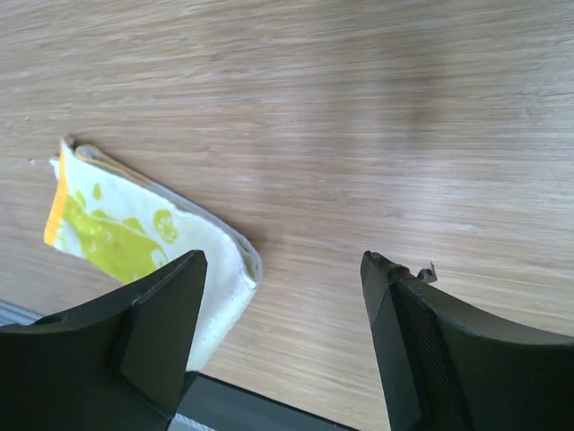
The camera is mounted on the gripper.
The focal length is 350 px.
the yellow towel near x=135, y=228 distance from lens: 32.1cm.
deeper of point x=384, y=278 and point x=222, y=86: Point x=222, y=86.
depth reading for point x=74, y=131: 31.6cm.
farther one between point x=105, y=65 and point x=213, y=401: Point x=213, y=401.
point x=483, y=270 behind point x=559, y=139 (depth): 4.7cm.
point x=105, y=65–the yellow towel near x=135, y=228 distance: 13.8cm.
